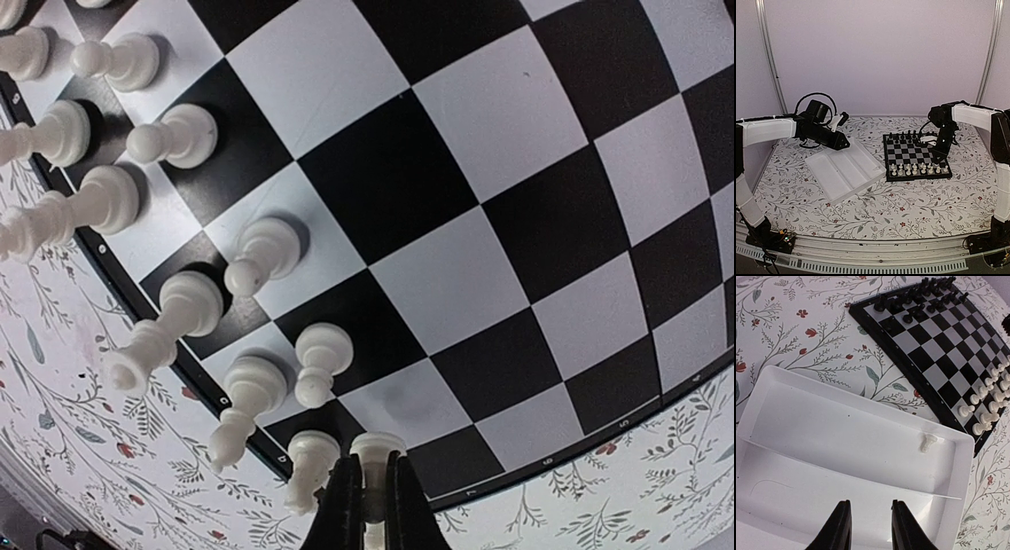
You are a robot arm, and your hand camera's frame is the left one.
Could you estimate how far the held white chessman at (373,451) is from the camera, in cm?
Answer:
around 9.2 centimetres
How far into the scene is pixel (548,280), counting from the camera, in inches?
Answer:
around 3.7 inches
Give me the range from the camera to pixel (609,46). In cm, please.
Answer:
around 7.0 centimetres
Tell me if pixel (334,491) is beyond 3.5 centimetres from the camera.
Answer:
yes
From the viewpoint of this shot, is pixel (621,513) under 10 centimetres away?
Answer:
no
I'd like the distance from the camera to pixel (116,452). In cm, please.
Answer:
around 17.0 centimetres
